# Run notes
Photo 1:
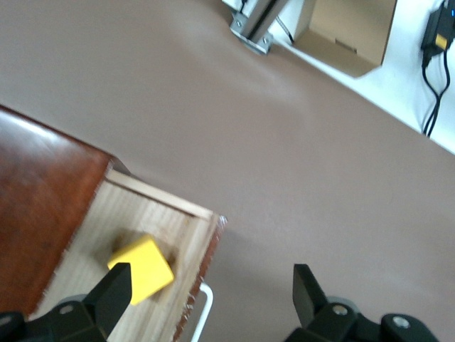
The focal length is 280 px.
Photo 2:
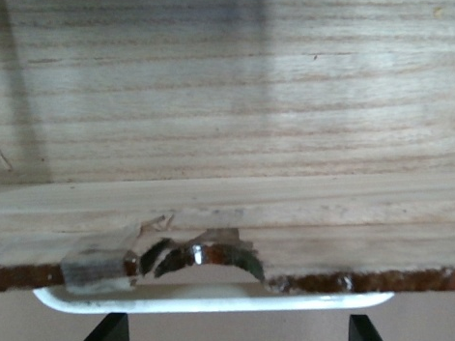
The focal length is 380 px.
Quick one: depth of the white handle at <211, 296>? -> around 13.7 centimetres
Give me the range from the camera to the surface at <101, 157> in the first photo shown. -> around 23.7 centimetres
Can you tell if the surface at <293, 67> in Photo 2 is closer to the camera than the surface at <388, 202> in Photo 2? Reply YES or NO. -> NO
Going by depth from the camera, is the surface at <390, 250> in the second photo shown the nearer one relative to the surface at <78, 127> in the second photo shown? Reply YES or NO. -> YES
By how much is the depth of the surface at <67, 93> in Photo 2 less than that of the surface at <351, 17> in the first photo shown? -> 33.3 centimetres
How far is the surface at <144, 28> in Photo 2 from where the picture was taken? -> around 16.9 centimetres
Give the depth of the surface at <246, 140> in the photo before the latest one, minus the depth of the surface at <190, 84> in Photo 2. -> 32.9 centimetres
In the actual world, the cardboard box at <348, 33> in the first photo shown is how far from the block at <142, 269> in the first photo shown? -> around 52.7 centimetres
